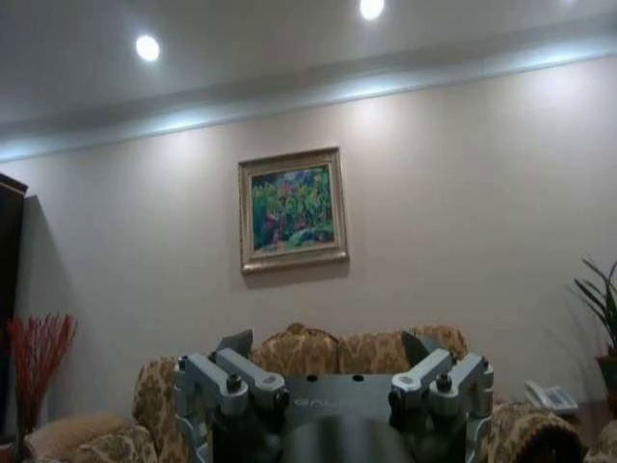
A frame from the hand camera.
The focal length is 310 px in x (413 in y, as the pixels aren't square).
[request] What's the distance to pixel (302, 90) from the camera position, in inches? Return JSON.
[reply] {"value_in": 102.9}
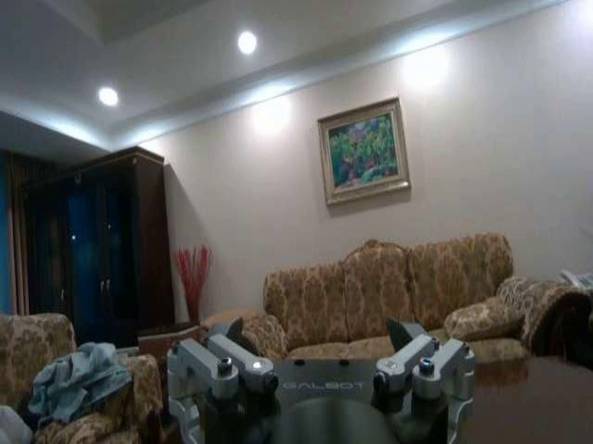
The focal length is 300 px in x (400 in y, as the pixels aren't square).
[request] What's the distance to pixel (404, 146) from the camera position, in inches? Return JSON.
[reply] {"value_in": 113.5}
